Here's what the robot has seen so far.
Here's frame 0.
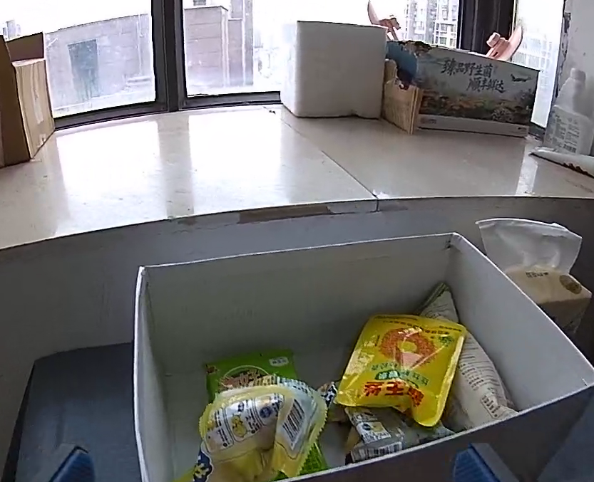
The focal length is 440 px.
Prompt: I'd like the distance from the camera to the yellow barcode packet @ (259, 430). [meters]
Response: around 0.226 meters

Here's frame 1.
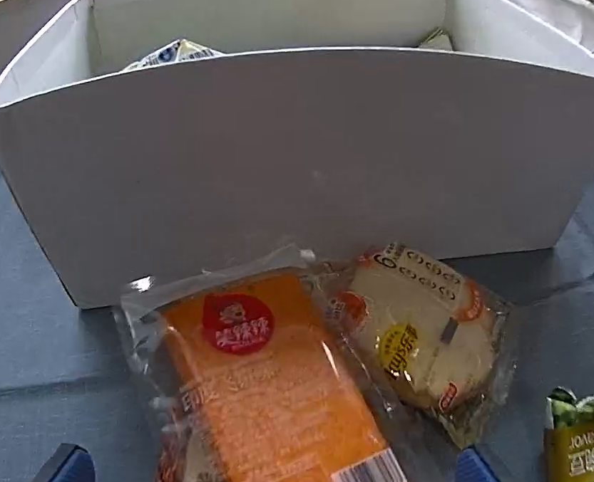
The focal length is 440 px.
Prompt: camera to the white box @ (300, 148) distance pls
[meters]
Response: around 0.166 meters

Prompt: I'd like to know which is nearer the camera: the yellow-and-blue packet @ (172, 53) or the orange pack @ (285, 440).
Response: the orange pack

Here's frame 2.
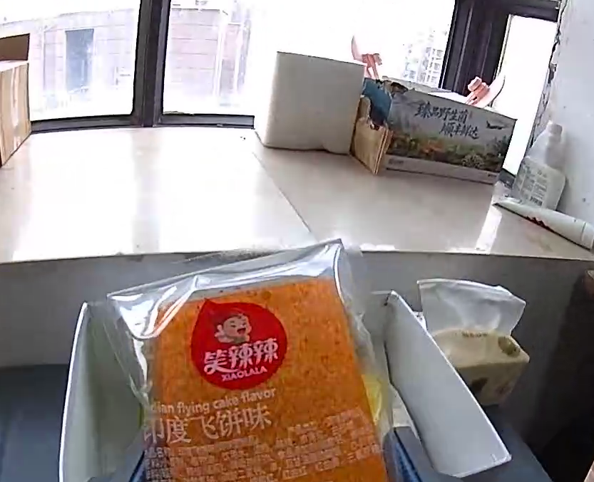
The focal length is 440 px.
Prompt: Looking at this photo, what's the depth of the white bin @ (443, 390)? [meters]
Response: around 0.334 meters

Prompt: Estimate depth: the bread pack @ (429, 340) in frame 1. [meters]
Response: around 0.168 meters

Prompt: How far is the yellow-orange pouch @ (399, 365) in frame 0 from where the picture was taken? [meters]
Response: around 0.321 meters

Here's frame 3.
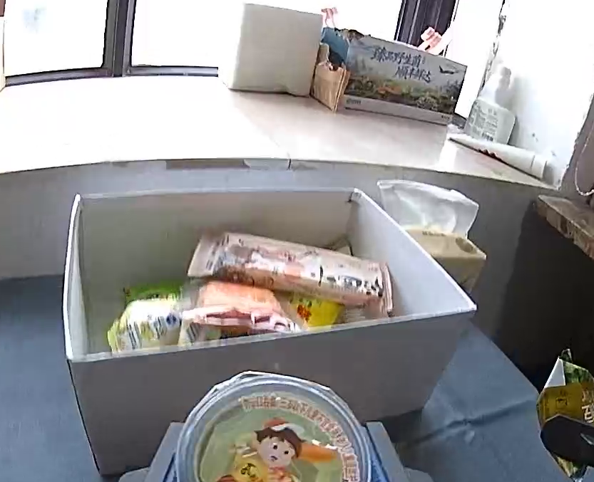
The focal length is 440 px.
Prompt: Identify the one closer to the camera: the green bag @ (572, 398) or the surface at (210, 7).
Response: the green bag @ (572, 398)

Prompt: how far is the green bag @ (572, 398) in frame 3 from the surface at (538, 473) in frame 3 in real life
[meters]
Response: around 0.225 meters

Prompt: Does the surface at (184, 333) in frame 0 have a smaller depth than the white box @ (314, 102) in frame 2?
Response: yes

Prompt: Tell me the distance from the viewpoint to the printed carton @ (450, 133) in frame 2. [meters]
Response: around 0.786 meters

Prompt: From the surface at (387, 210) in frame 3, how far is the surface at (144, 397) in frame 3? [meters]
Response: around 0.344 meters

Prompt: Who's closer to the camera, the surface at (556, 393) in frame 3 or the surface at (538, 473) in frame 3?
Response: the surface at (556, 393) in frame 3

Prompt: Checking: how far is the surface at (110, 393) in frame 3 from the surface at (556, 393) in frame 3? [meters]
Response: around 0.238 meters

